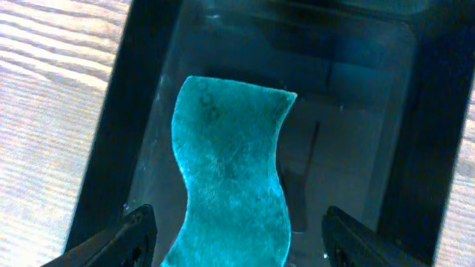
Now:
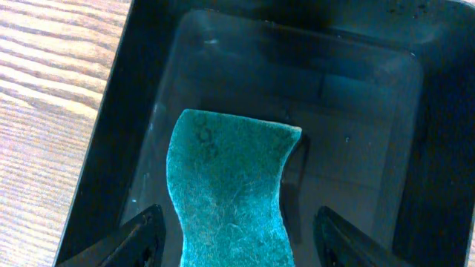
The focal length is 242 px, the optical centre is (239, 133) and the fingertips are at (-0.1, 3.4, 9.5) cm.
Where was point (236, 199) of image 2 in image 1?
[235, 157]
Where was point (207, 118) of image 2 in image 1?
[209, 83]
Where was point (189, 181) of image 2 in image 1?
[192, 142]
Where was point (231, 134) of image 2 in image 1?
[231, 98]
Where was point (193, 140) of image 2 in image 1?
[196, 104]
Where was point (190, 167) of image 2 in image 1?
[193, 129]
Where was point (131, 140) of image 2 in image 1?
[140, 108]
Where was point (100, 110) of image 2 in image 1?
[110, 80]
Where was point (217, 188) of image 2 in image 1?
[218, 146]
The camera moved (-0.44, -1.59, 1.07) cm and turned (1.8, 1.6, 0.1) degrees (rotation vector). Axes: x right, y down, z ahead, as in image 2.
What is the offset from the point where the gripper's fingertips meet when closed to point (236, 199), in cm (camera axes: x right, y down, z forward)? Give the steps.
Same point in image 1: (235, 157)
Lens distortion: small
Corrected for the turn = (235, 157) rotated by (-1.8, -1.6, -0.1) degrees = (228, 165)
Parallax in y = 165 - 199 = -34 px
Pixels from centre = 165 - 133 = 32 px
Depth = (focal length * move down - pixels from centre * move ahead) / parallax = (242 * (-1.59) - 32 * 1.07) / (-34) = (-384.78 - 34.24) / (-34) = -419.02 / (-34) = 12.3 cm
Right of the camera = (x - centre x) * depth / focal length = (236 - 239) * 12.3 / 242 = -0.2 cm
Down from the camera = (y - centre y) * depth / focal length = (199 - 133) * 12.3 / 242 = 3.4 cm
From the fingertips = (right, down, depth) - fingertips = (-0.2, 3.4, 12.3) - (-0.1, 3.4, 9.5) = (-0.1, 0.0, 2.8) cm
Between the fingers? no
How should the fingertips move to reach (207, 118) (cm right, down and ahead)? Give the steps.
Same point in image 1: (209, 83)
Lens distortion: small
Corrected for the turn = (209, 83) rotated by (-1.8, -1.6, -0.1) degrees = (202, 91)
Parallax in y = 91 - 118 = -27 px
Pixels from centre = 91 - 133 = -42 px
Depth = (focal length * move down - pixels from centre * move ahead) / parallax = (242 * (-1.59) - (-42) * 1.07) / (-27) = (-384.78 - (-44.94)) / (-27) = -339.84 / (-27) = 12.6 cm
Right of the camera = (x - centre x) * depth / focal length = (207 - 239) * 12.6 / 242 = -1.7 cm
Down from the camera = (y - centre y) * depth / focal length = (118 - 133) * 12.6 / 242 = -0.8 cm
From the fingertips = (right, down, depth) - fingertips = (-1.7, -0.8, 12.6) - (-0.1, 3.4, 9.5) = (-1.6, -4.2, 3.1) cm
Between the fingers? no
